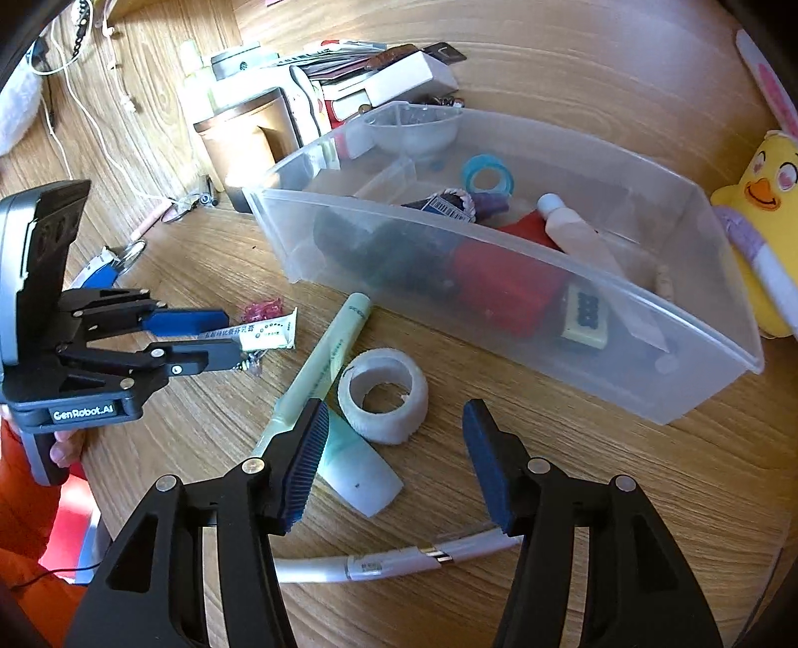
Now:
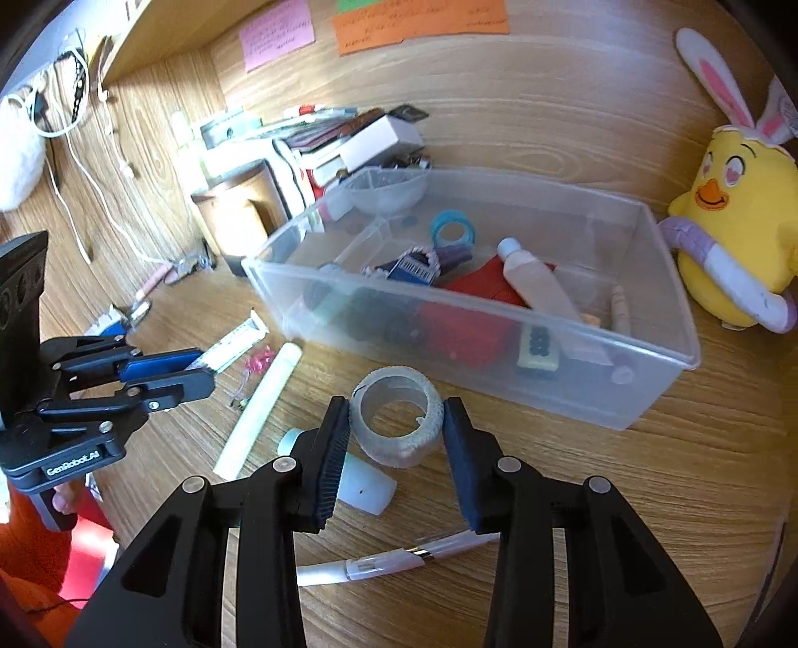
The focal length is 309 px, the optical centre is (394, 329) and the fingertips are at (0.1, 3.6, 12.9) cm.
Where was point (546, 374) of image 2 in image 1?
[592, 351]
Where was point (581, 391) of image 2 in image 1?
[627, 376]
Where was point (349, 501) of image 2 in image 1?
[344, 495]
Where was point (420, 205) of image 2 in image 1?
[450, 150]
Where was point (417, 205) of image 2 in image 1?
[447, 149]
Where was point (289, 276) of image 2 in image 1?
[298, 205]
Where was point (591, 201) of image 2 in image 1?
[637, 172]
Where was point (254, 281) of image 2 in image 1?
[257, 214]
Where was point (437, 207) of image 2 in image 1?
[469, 154]
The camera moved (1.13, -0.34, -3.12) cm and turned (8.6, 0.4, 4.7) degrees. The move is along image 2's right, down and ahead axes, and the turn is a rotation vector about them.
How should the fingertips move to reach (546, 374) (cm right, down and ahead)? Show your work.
Match in image 1: (592, 351)
Lens distortion: too large to triangulate
Estimated depth ≈ 13.2 cm
Right of the camera ≈ 7.2 cm
Down from the camera ≈ 2.1 cm
Offset = (right, down, depth) - fingertips = (7.2, 2.1, 13.2) - (0.1, 3.6, 12.9) = (7.1, -1.5, 0.3) cm
Between the fingers? no
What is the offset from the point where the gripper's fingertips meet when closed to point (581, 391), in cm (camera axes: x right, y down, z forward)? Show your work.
Match in image 1: (627, 376)
Lens distortion: too large to triangulate
Estimated depth ≈ 12.9 cm
Right of the camera ≈ 9.2 cm
Down from the camera ≈ 3.0 cm
Offset = (right, down, depth) - fingertips = (9.2, 3.0, 12.9) - (0.1, 3.6, 12.9) = (9.1, -0.6, 0.0) cm
Between the fingers? no
